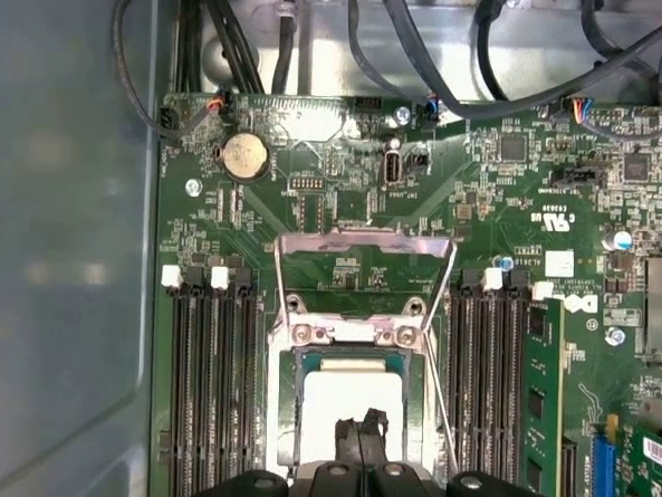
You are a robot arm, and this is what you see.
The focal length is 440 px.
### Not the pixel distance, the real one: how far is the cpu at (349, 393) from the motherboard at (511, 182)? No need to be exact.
about 121 mm

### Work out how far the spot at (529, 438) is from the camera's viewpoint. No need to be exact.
about 190 mm

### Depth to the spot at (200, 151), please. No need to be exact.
about 204 mm

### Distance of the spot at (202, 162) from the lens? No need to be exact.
about 204 mm

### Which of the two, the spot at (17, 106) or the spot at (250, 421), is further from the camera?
the spot at (250, 421)

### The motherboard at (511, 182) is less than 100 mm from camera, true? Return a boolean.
false

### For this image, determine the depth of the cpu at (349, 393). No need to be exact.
about 192 mm

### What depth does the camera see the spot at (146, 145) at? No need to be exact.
about 196 mm

